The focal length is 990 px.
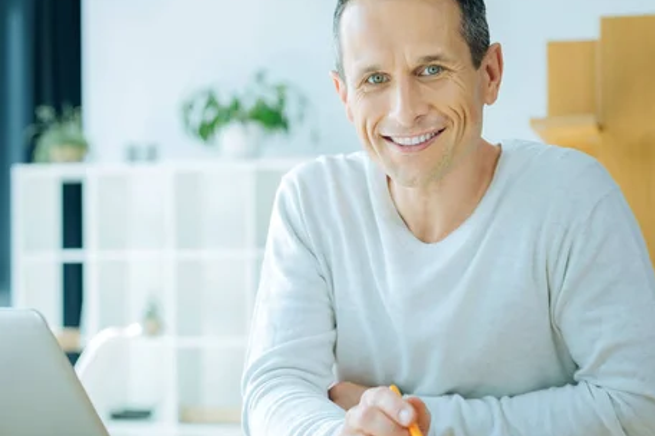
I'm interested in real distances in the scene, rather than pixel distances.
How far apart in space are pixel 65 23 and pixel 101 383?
1.91m

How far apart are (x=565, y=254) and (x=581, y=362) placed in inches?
6.0

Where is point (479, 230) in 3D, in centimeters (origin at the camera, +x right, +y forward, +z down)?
(22, 145, 2)

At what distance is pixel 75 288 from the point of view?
201 inches

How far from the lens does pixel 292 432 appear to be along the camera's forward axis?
46.7 inches

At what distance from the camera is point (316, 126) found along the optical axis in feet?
16.2

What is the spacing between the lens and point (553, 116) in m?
2.27

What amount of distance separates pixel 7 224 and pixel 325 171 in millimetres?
3726

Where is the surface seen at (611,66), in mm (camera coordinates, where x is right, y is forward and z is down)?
(625, 2198, -334)

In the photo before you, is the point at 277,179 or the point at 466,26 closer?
the point at 466,26

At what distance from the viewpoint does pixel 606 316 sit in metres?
1.34

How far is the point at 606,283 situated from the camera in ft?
4.43

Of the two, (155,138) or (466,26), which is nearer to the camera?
(466,26)

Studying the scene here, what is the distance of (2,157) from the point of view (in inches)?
195

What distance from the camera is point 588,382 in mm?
1329

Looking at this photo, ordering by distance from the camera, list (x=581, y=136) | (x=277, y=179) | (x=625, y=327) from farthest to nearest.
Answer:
(x=277, y=179)
(x=581, y=136)
(x=625, y=327)

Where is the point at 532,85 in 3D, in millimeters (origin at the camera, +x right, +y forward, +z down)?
(974, 4747, -632)

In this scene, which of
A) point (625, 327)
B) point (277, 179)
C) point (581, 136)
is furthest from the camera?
point (277, 179)

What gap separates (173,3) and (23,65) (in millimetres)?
812

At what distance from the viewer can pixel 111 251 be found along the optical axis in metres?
4.69

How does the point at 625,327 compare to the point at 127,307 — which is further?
the point at 127,307

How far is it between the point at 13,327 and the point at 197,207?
366 centimetres

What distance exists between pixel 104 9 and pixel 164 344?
6.10 feet
